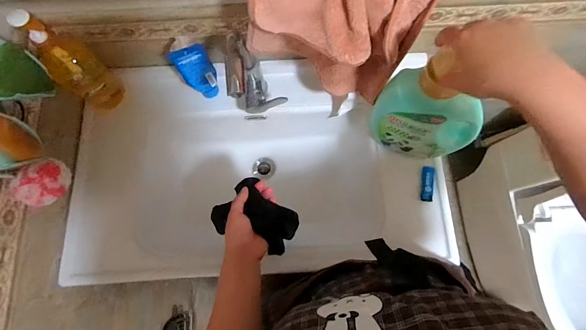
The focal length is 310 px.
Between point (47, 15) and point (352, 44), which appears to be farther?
point (47, 15)

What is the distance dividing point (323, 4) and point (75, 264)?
2.207ft

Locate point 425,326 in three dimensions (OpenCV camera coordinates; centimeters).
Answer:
(11.4, 13.8, 26.7)

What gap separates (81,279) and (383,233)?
623mm

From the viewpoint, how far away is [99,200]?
0.681 m

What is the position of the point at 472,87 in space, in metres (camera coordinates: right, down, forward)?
(0.194, -0.084, 0.336)

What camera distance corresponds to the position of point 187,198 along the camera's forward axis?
750 mm

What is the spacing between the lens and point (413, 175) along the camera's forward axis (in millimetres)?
669

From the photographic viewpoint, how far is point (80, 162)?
688 mm

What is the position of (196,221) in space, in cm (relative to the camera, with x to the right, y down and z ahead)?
(-23.0, 13.4, 74.5)

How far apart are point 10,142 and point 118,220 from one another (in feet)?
0.917

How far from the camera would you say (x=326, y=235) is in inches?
27.82

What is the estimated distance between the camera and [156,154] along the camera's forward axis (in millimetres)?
738

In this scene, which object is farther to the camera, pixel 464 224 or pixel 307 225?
pixel 464 224

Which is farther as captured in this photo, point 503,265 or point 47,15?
point 503,265

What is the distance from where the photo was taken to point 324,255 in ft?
2.274

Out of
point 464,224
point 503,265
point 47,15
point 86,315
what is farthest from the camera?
point 464,224

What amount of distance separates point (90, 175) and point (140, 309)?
0.498 metres

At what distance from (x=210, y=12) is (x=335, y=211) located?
1.573 feet

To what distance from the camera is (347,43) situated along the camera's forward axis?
44.2cm

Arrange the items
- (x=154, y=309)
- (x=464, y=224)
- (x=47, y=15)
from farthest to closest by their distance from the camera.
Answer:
(x=464, y=224)
(x=154, y=309)
(x=47, y=15)

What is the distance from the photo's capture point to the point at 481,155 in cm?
124.8

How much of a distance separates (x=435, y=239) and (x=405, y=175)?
142 millimetres
